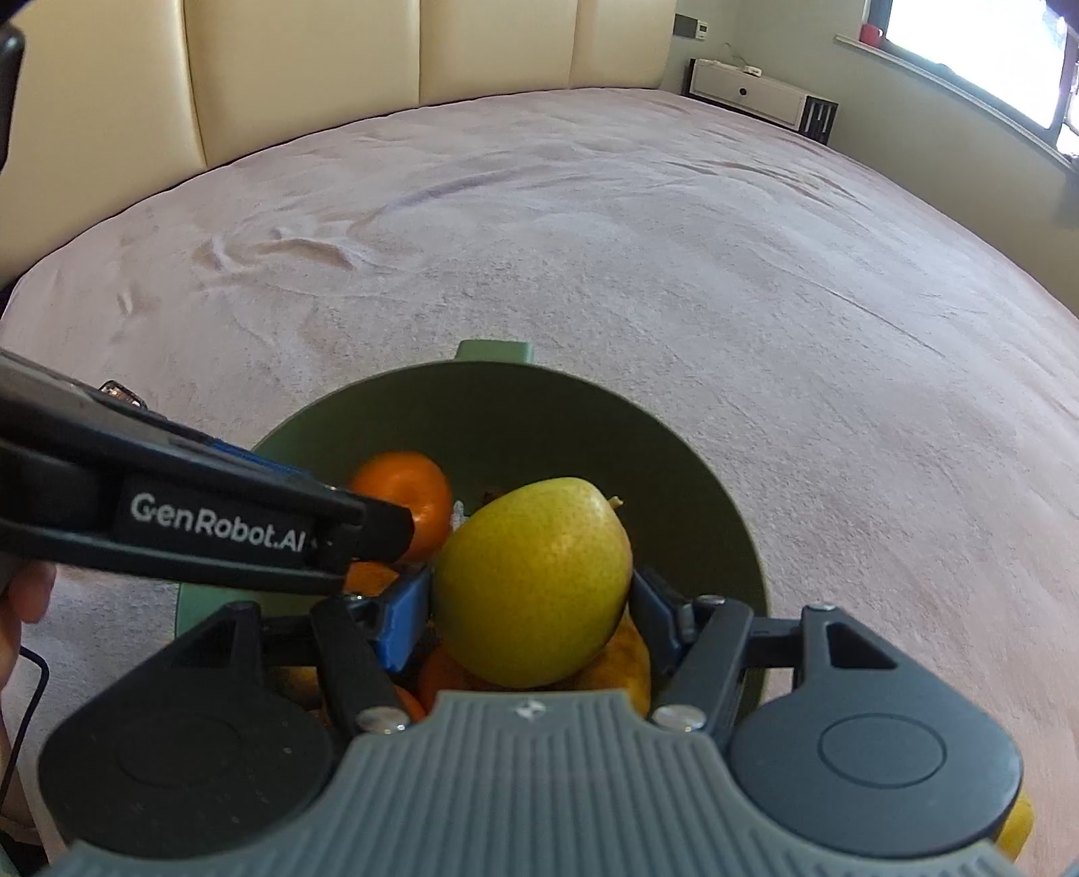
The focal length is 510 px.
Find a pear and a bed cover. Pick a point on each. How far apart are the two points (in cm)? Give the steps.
Pear: pixel (530, 585), depth ≈ 11.6 cm
Bed cover: pixel (875, 382), depth ≈ 35.2 cm
Offset across the image ≈ 30.2 cm
Depth offset = 35.2 - 11.6 = 23.6 cm
Total distance = √(offset across the image² + depth offset²) = √(30.2² + 23.6²) = 38.3 cm
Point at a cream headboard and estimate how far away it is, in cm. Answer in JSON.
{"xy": [260, 80], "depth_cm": 60.7}
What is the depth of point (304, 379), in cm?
30.9
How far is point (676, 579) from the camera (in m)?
0.184
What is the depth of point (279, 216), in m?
0.487
